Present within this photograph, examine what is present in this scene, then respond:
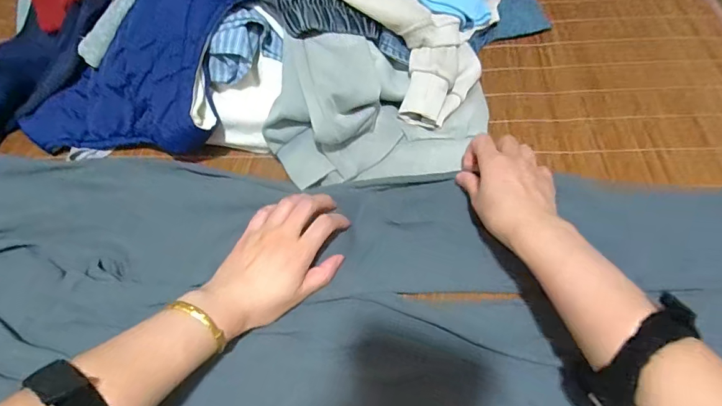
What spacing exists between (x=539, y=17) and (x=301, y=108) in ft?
1.257

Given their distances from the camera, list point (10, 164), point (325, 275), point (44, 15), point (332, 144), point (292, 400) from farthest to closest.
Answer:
point (44, 15), point (10, 164), point (332, 144), point (325, 275), point (292, 400)

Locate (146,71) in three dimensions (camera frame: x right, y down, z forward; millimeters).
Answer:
(-229, -141, 461)

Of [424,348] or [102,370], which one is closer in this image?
[102,370]

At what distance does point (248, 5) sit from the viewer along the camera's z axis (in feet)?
1.562

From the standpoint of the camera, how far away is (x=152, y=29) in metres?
0.452

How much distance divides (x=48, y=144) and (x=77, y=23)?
0.480 feet

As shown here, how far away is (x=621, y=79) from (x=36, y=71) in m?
0.758

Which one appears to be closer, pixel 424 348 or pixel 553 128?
pixel 424 348

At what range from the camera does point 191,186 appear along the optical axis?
0.469 metres

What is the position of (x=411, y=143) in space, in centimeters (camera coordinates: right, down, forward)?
(5.7, -6.8, 49.0)

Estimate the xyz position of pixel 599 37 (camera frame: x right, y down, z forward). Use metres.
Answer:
(0.322, -0.223, 0.582)

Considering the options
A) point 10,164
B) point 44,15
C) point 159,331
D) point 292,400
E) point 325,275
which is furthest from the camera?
point 44,15

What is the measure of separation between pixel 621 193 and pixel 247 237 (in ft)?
1.234

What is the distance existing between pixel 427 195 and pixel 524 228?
12.7 centimetres

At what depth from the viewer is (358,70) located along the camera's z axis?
46.1 centimetres

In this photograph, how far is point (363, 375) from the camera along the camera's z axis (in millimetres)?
356

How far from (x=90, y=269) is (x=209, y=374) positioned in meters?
0.161

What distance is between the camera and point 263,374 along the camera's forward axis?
360 mm

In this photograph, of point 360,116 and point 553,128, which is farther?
point 553,128

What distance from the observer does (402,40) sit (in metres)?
0.509

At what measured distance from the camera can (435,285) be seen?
0.400m

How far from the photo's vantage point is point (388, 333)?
374 mm
